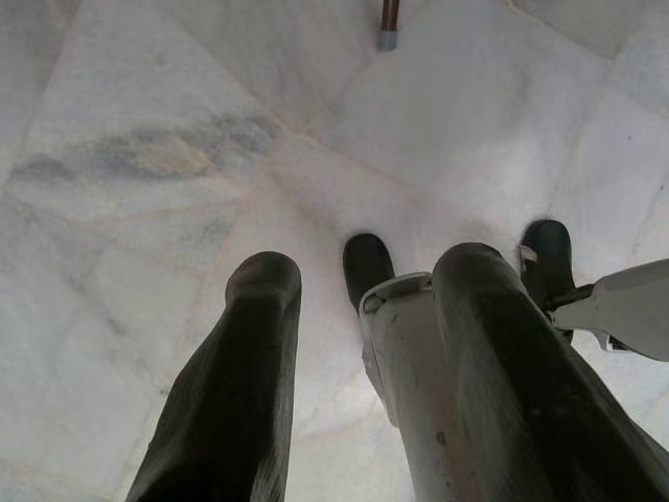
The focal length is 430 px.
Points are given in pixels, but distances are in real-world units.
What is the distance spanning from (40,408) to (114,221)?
0.30 metres

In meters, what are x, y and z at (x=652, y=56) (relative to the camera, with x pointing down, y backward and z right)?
(-0.270, -0.589, 0.438)

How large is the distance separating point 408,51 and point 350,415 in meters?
0.52

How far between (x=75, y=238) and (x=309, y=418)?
420 millimetres

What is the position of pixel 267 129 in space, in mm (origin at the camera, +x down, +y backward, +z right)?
(-167, -583, -96)

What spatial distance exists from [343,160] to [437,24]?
223mm

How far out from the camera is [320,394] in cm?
61.7

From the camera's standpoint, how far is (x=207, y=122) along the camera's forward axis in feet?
1.91

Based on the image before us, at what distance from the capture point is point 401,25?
1.877 ft

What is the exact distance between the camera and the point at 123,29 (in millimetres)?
568

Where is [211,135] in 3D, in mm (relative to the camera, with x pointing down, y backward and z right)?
(-158, -583, -172)

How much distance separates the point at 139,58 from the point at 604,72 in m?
0.64

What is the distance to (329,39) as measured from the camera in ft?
1.88

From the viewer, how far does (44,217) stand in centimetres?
59.3

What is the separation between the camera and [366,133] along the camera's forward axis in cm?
58.6

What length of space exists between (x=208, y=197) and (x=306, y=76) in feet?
0.70

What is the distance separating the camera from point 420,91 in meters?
0.58

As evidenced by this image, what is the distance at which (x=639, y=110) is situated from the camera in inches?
23.45
